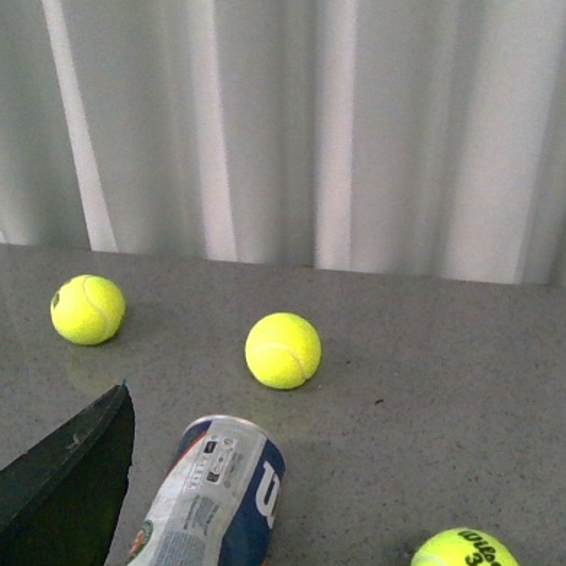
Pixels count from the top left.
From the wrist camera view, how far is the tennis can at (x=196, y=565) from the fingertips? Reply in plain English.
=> The distance separating the tennis can at (x=196, y=565) from the fingertips is 24.9 centimeters.
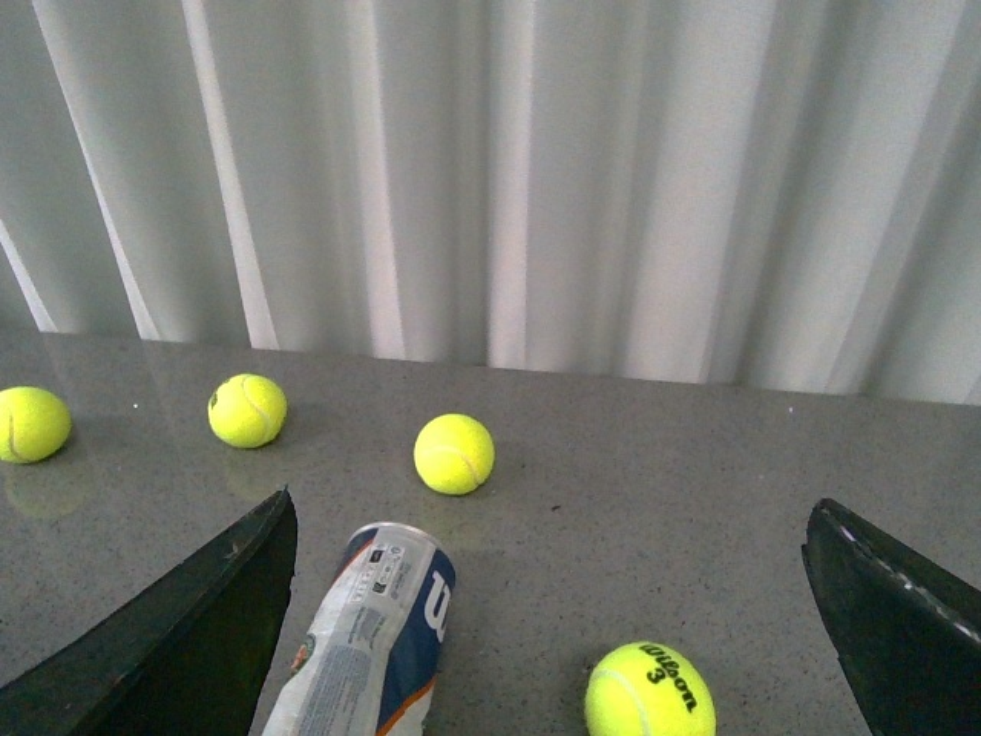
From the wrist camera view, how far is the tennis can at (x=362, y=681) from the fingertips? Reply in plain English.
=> The distance separating the tennis can at (x=362, y=681) from the fingertips is 24.9 centimeters.
